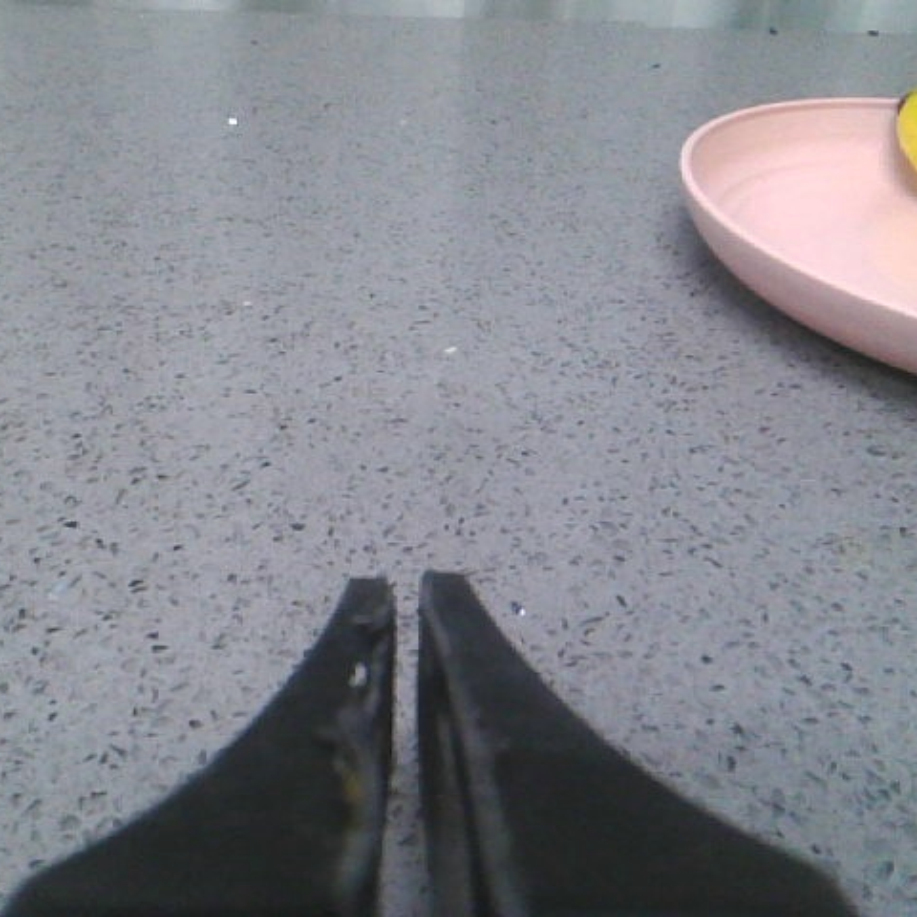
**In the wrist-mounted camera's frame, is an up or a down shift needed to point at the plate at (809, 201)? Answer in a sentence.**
The gripper, to aim squarely at the plate, must move in the image up.

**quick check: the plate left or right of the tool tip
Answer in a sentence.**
Relative to my fingers, the plate is on my right.

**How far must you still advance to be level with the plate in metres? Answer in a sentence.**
For the fingertips to be even with the plate, the arm must advance 0.245 metres.

